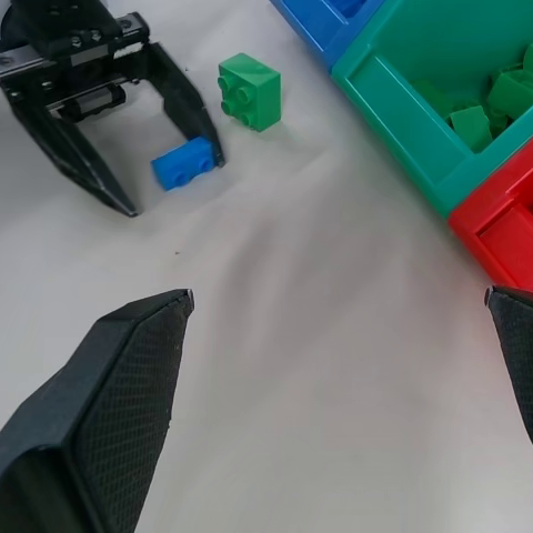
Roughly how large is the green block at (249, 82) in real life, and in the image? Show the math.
Real span: about 3.8 cm
Edges: (249, 57), (249, 127)
Apparent span = 127 - 57 = 70 px
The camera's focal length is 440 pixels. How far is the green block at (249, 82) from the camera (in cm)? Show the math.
Depth = focal length * real span / apparent span = 440 * 3.8 / 70 = 23.9 cm
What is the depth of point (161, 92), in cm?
24.4
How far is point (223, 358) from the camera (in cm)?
18.8
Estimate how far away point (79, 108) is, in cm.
22.0
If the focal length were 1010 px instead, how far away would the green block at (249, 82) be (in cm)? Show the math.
Depth = focal length * real span / apparent span = 1010 * 3.8 / 70 = 54.8 cm
